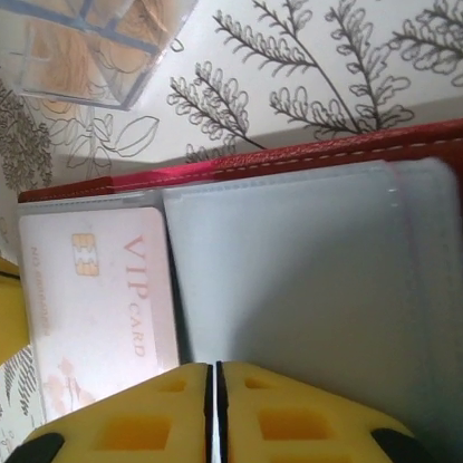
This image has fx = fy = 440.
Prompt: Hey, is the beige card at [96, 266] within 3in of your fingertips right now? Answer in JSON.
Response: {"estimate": true}

